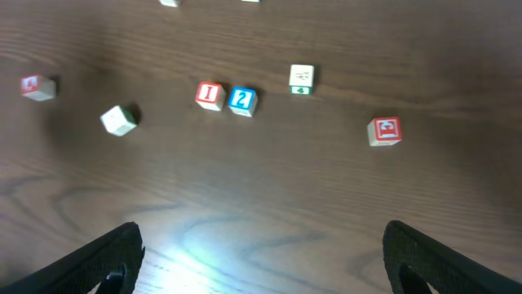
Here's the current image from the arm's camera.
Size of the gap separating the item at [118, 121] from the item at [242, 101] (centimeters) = 14.8
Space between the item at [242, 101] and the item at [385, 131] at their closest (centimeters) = 15.2
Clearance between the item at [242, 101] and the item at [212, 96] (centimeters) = 1.5
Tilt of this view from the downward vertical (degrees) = 14
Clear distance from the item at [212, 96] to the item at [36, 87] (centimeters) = 26.2
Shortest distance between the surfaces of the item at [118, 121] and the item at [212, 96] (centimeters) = 10.4
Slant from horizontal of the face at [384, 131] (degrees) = 0
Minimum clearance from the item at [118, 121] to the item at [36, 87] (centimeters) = 12.9
